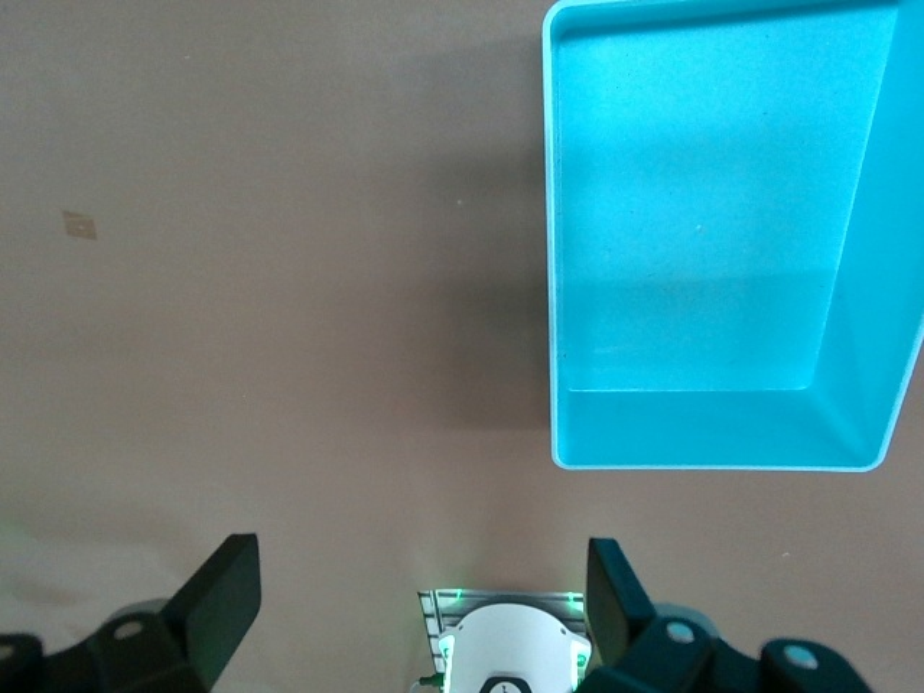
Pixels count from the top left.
- If the end effector wanted to touch the turquoise bin at pixel (737, 143), how should it shift along each of its own axes?
- 214 mm to the right, 181 mm up and 266 mm forward
